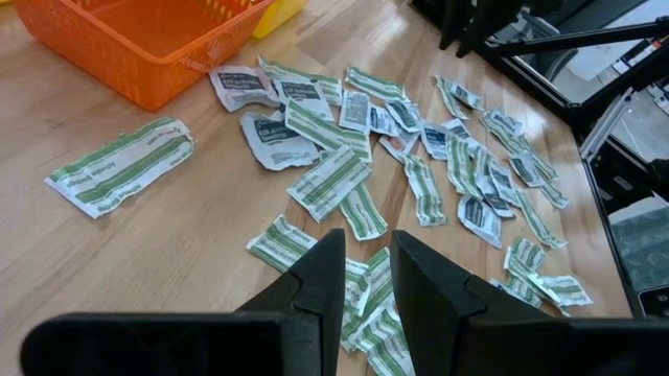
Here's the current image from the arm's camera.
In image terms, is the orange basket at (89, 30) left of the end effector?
Yes
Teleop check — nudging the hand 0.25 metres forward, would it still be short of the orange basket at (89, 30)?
No
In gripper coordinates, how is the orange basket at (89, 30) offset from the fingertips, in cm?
The gripper should go 14.8 centimetres left, 7.6 centimetres up and 10.8 centimetres forward.
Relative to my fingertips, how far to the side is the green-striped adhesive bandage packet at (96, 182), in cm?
14.8 centimetres left, approximately.
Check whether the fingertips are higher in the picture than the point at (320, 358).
Yes.
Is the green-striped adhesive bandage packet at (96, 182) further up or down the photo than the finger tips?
The green-striped adhesive bandage packet at (96, 182) is further up in the photo.
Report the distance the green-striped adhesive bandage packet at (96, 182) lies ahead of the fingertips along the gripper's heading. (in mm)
Around 85 millimetres forward.
